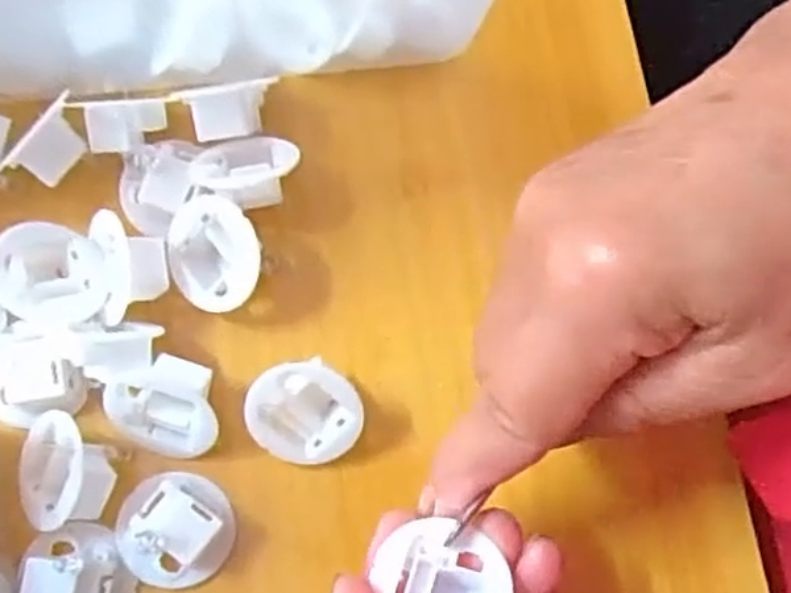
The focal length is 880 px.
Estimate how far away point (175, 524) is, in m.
0.242
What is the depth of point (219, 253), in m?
0.256
